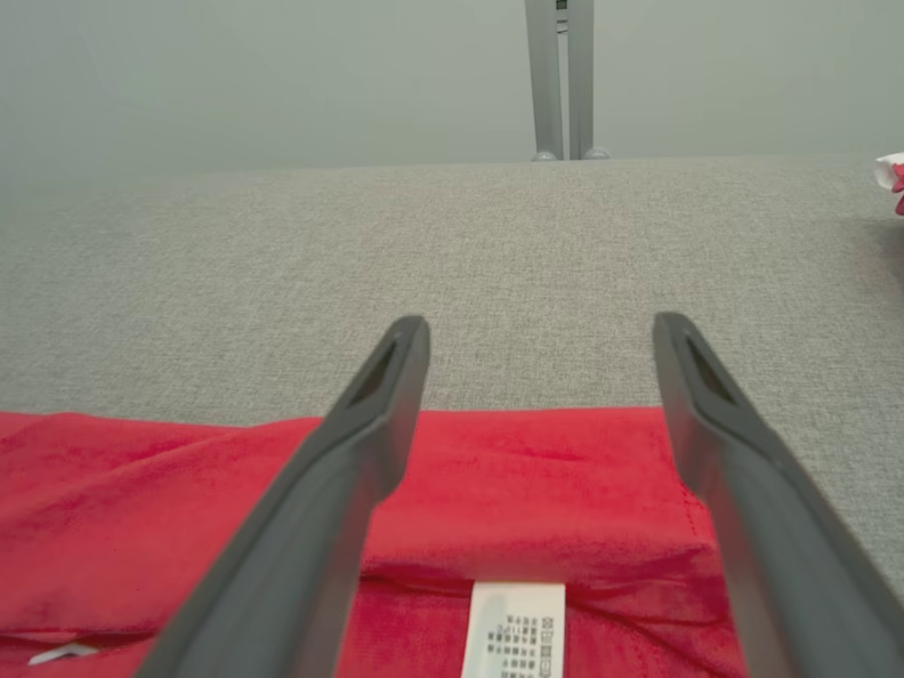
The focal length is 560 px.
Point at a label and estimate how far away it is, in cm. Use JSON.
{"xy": [509, 642], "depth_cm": 14.7}
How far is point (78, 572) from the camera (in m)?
0.166
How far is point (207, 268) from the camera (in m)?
0.334
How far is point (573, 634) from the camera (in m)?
0.154
